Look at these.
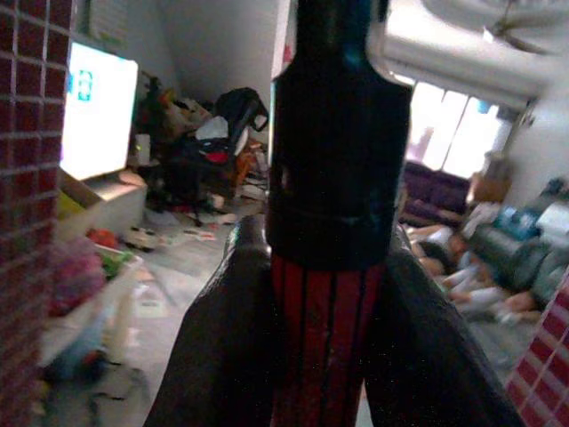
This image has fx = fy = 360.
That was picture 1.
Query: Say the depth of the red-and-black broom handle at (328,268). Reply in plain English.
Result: Looks like 5.8 centimetres.
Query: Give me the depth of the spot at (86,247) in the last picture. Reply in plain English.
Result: Depth: 92.7 centimetres.
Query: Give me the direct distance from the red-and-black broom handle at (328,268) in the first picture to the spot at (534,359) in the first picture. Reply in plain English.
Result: Approximately 73.5 centimetres.
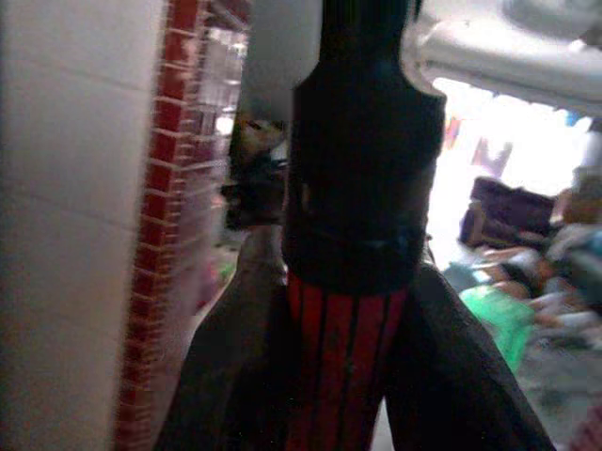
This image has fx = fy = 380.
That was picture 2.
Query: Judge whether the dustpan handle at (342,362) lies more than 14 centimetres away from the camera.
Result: No
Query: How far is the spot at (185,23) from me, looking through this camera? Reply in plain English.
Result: Maybe 52.1 centimetres.
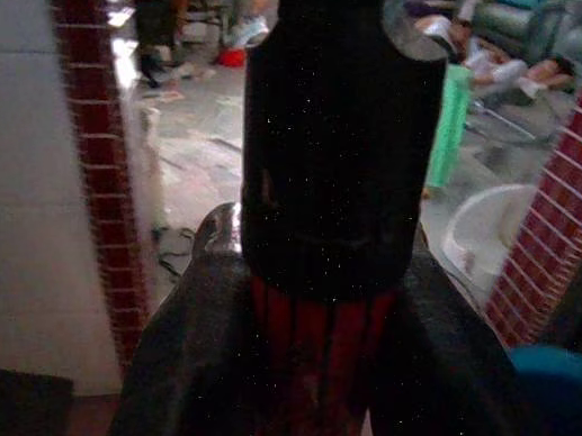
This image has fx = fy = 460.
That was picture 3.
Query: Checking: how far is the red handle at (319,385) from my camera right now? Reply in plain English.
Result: The depth is 6.9 centimetres.
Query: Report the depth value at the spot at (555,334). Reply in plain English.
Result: About 108.0 centimetres from the camera.
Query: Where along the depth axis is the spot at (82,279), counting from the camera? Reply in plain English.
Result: Close to 77.8 centimetres.
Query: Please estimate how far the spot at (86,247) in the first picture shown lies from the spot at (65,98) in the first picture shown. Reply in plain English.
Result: Roughly 49.6 centimetres.
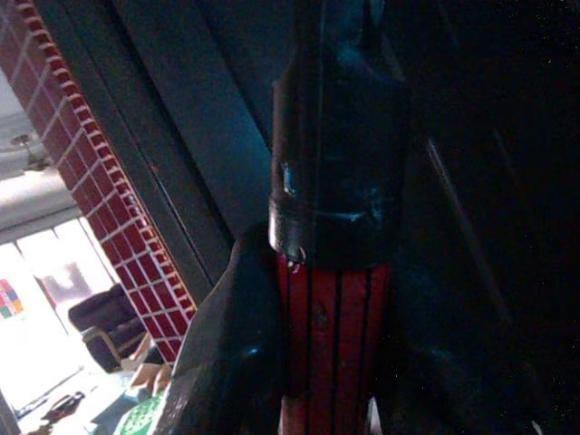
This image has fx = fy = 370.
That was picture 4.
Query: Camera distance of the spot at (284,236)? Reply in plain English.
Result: It's about 6.3 centimetres away.
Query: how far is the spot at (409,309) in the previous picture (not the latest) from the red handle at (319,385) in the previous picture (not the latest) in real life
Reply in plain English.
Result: I'd say 1.8 centimetres.
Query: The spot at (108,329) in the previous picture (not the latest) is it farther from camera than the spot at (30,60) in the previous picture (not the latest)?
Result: Yes
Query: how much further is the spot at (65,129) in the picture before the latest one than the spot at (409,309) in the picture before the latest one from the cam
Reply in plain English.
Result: The spot at (65,129) in the picture before the latest one is 55.9 centimetres farther back.
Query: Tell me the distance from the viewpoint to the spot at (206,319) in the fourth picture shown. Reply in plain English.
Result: 6.2 centimetres or so.
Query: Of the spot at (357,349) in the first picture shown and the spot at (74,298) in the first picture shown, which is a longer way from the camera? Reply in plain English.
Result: the spot at (74,298) in the first picture shown
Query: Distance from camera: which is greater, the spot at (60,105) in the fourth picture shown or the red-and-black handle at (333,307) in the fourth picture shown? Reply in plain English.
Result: Farther: the spot at (60,105) in the fourth picture shown
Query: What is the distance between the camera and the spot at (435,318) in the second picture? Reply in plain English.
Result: 6.2 centimetres.
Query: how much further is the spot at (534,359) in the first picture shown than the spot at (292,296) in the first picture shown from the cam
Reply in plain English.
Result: The spot at (534,359) in the first picture shown sits 55.0 centimetres further back.
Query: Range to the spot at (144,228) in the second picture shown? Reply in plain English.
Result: Approximately 63.1 centimetres.
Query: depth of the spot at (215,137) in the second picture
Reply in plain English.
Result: Around 67.6 centimetres.
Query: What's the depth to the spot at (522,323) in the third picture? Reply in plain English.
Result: Around 110.2 centimetres.
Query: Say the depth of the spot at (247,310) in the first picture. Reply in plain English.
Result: Looks like 6.0 centimetres.
